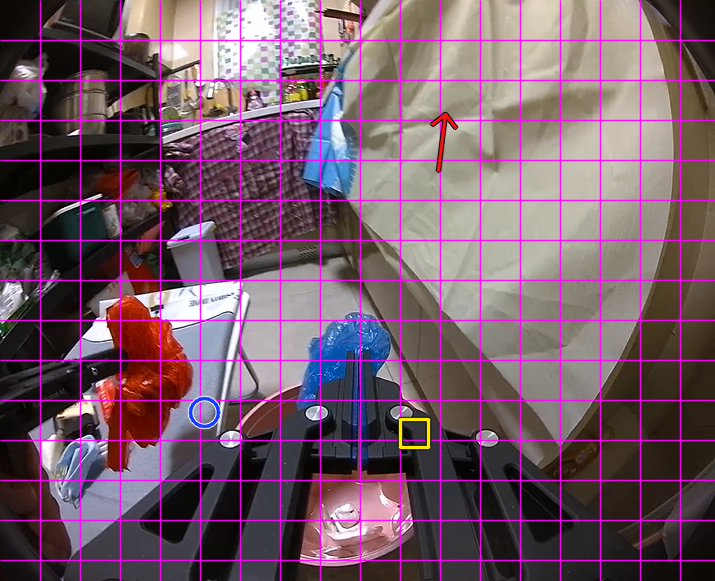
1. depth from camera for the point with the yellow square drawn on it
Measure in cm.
I'd estimate 6.8 cm.
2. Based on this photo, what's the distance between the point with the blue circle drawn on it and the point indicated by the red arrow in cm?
Roughly 40.1 cm in a straight line.
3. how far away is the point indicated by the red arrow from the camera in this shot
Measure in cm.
Approximately 20.3 cm.
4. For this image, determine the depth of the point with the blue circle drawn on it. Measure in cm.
Close to 26.1 cm.
